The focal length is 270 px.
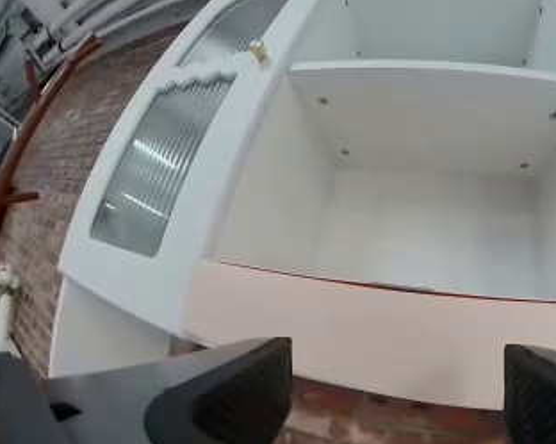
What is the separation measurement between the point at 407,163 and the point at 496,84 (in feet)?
0.729

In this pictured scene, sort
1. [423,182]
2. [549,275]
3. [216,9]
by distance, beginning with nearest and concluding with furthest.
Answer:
1. [549,275]
2. [423,182]
3. [216,9]

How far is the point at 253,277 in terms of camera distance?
21.5 centimetres

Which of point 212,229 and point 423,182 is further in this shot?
point 423,182

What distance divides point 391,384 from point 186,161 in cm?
30.8

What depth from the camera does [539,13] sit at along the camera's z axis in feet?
0.843

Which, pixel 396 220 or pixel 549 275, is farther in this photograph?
pixel 396 220

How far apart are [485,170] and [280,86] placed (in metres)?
0.352

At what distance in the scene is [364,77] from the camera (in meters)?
0.289

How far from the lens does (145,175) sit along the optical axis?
0.364m

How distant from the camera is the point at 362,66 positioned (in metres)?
0.277

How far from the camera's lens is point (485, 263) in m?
0.339

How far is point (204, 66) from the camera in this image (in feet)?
1.290

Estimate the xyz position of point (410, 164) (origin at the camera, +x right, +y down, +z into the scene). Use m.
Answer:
(0.226, -0.103, 0.427)

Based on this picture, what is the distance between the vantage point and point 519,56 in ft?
1.167

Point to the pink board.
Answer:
(430,332)

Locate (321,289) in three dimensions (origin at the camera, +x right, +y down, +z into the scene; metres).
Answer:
(0.030, 0.049, 0.194)

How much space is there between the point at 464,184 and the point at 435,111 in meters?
0.182
